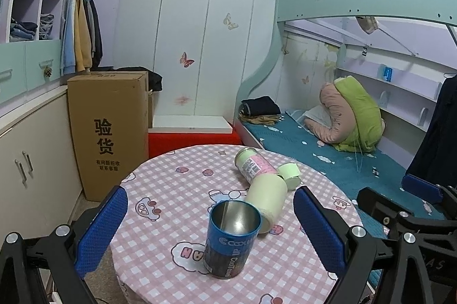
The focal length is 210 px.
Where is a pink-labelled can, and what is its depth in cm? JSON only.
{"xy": [249, 160], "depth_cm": 49.4}
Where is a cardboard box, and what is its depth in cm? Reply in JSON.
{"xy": [108, 106], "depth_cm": 104.8}
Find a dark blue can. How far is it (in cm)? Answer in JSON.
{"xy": [234, 220], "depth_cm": 25.2}
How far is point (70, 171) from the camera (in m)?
1.075
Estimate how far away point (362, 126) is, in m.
1.331
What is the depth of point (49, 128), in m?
0.819
